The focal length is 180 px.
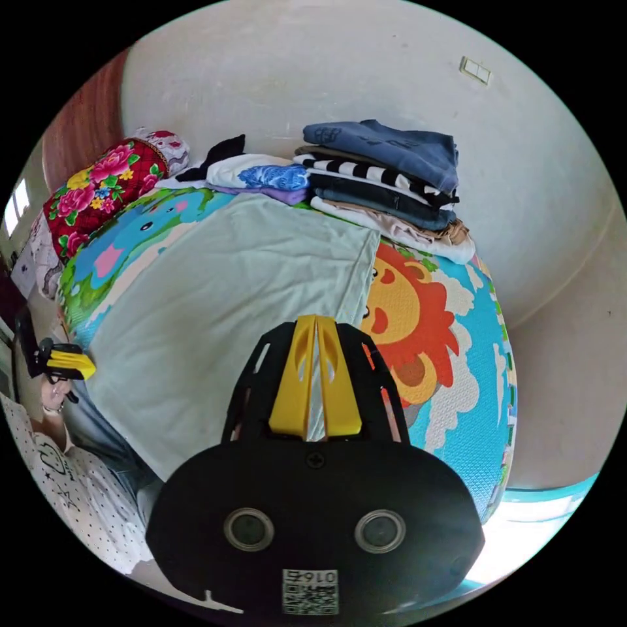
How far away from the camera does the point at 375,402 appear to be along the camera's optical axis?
0.217 ft

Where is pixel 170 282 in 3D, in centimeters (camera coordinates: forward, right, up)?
(36.7, -36.3, 9.2)

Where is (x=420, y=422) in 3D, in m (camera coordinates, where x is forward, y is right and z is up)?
(0.266, 0.187, -0.184)

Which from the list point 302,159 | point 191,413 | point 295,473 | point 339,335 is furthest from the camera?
point 302,159

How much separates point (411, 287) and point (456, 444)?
0.379 metres

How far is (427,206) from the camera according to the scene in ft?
1.376

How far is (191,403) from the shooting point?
0.244m

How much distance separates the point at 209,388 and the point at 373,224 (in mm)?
637

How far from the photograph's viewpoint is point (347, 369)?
0.080m

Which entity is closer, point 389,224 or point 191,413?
point 191,413

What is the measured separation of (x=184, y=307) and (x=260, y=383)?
37.3cm

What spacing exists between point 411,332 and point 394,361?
8.5 cm

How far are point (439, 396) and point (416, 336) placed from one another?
13.4 cm

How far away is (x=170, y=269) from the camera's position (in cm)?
39.0

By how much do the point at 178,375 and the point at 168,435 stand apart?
0.109m

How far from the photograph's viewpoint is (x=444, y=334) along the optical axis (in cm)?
36.9

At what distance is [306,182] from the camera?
54.0 centimetres

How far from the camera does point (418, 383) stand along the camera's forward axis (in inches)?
11.98

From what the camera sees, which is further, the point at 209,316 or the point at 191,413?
the point at 209,316

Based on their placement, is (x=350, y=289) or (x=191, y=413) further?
(x=350, y=289)

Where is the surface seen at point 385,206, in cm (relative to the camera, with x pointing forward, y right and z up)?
(48.8, 21.7, 35.4)

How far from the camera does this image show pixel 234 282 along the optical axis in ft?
1.242

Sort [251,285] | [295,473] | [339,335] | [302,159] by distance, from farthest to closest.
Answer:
1. [302,159]
2. [251,285]
3. [339,335]
4. [295,473]
